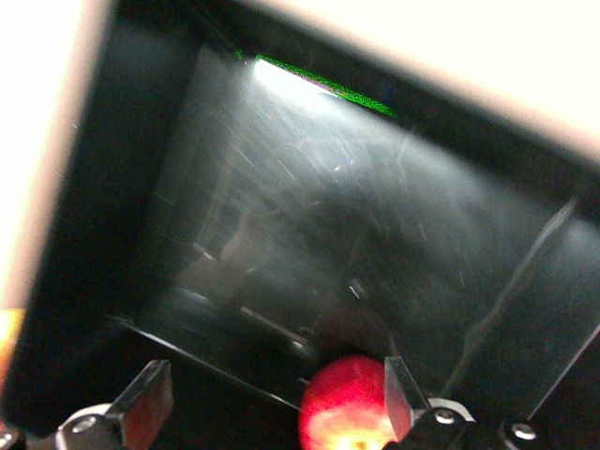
Straight-line range from the fingertips to the apple near (347, 408): 8.1 cm.
